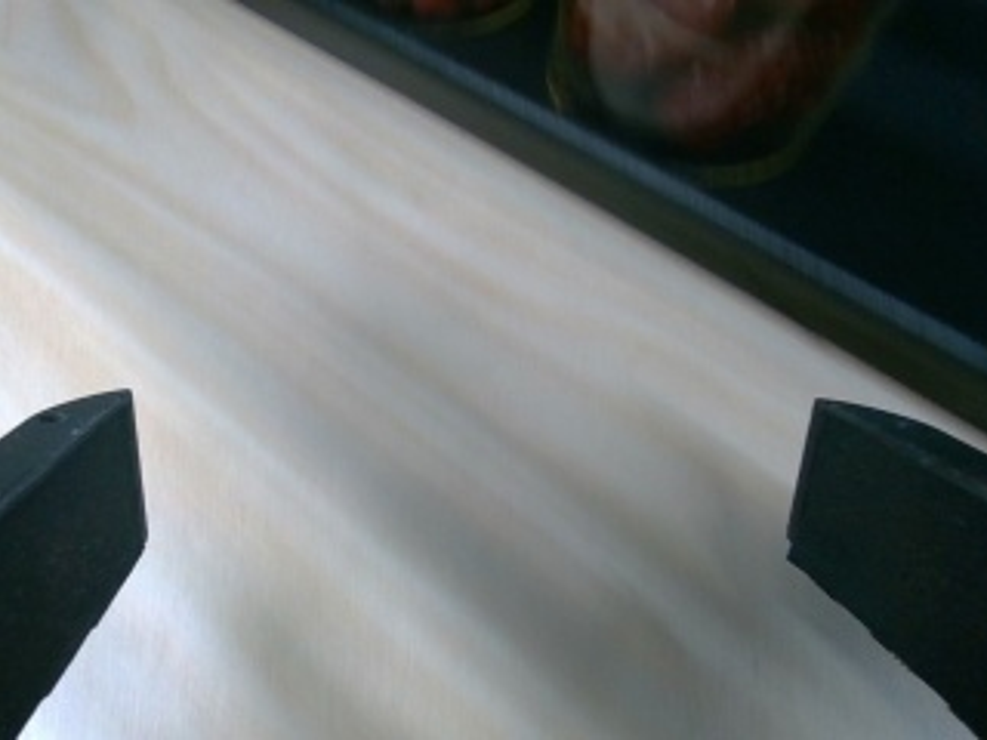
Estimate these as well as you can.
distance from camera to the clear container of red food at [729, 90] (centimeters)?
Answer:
13.7 cm
